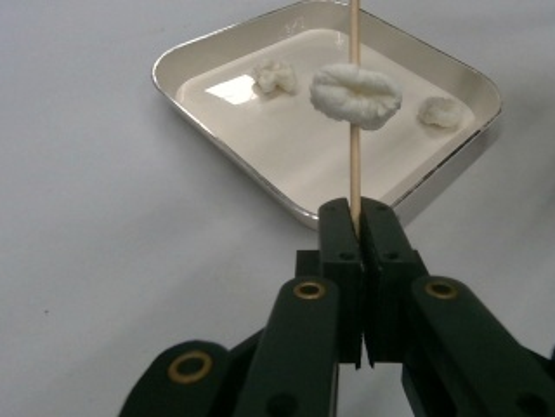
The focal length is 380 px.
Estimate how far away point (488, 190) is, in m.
0.19
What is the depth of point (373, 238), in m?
0.08
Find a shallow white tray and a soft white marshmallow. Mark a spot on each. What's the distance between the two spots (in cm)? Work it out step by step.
Shallow white tray: pixel (273, 134), depth ≈ 19.5 cm
Soft white marshmallow: pixel (274, 75), depth ≈ 20.7 cm
Offset in the image plane ≈ 3.5 cm
Depth offset = 20.7 − 19.5 = 1.2 cm
Distance = √(offset in the image plane² + depth offset²) = √(3.5² + 1.2²) = 3.7 cm
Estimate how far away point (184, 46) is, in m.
0.21
